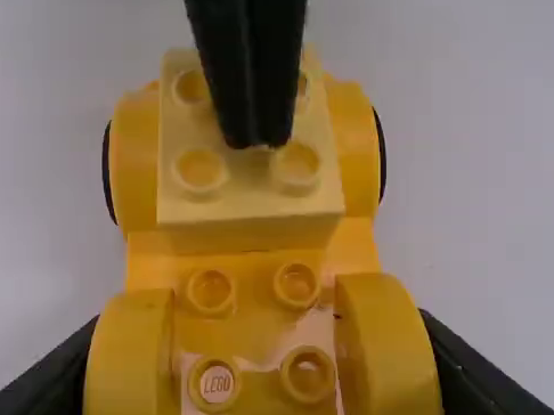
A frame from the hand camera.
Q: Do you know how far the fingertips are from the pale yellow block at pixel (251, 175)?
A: 39mm.
